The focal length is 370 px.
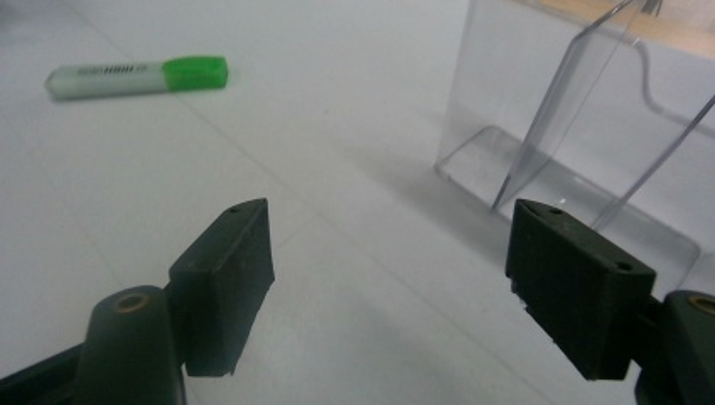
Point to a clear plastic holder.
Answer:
(582, 134)

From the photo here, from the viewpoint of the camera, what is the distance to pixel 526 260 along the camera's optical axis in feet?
0.30

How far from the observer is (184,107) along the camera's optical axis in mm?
253

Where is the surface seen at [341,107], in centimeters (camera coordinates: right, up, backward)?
(-1.0, 6.5, -25.0)

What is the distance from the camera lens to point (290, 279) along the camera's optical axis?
174 mm

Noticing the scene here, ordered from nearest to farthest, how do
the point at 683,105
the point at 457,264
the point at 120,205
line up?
the point at 457,264
the point at 120,205
the point at 683,105

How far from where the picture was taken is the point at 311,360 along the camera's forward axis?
152 millimetres

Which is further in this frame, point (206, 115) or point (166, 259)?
point (206, 115)

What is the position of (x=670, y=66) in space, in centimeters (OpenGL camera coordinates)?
(23.4, 10.1, -27.2)

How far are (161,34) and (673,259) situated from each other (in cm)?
39.4

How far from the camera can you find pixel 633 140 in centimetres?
22.7

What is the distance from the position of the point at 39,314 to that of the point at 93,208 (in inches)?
2.35

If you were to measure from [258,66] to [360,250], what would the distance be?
0.18 meters

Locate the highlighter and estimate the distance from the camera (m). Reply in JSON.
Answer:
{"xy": [139, 76], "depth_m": 0.253}

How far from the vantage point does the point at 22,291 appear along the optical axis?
0.17 m

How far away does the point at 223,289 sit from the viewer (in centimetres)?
7.0

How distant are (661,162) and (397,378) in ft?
0.66

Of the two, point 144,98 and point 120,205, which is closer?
point 120,205

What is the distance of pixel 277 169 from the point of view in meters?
0.22
